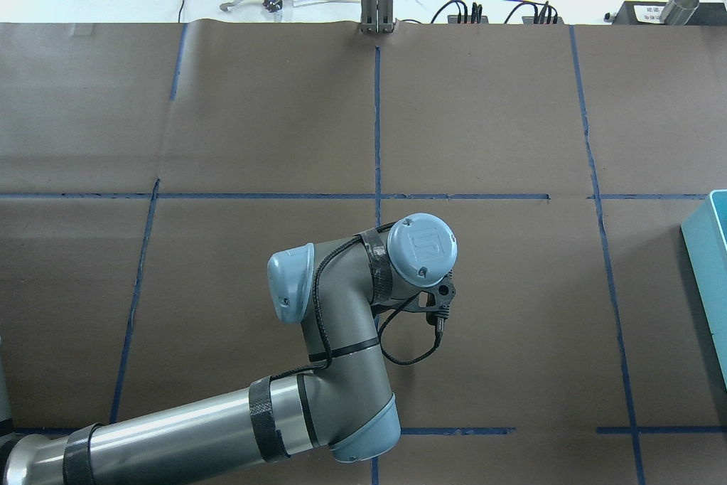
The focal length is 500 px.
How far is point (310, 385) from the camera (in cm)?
48.9
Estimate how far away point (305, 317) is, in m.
0.50
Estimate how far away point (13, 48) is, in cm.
101.3
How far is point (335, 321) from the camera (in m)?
0.49
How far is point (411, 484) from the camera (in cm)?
73.1
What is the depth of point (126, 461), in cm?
45.1
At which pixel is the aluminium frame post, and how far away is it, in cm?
(376, 16), 99.1 cm
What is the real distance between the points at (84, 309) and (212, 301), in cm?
21.0
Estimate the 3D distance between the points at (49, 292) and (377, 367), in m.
0.64
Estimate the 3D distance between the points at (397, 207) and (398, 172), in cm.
7.1
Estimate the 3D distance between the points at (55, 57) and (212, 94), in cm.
33.3
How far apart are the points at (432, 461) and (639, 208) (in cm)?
57.0
